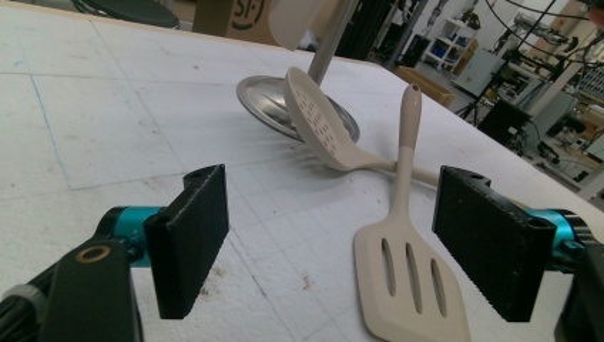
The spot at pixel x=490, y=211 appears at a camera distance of eight centimetres.
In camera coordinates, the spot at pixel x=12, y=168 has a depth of sixteen centimetres.
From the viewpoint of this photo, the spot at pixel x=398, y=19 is three hundred thirty-two centimetres away.
